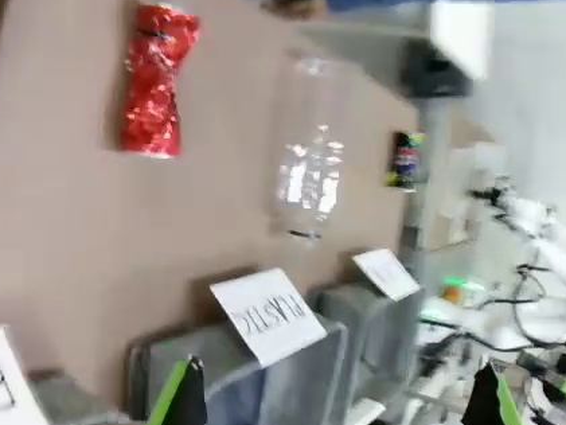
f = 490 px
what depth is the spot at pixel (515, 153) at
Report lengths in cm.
304.0
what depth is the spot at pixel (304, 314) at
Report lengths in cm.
56.2
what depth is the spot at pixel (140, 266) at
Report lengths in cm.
44.8
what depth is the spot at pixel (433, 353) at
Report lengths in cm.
214.4
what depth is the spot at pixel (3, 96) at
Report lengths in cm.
30.5
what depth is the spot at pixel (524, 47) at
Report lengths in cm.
292.5
